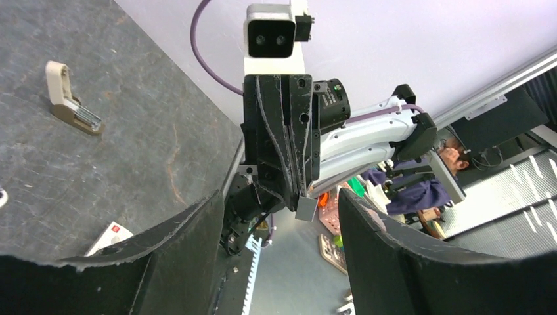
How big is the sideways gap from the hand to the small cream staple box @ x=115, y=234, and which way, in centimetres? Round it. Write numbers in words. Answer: Twenty-one centimetres left
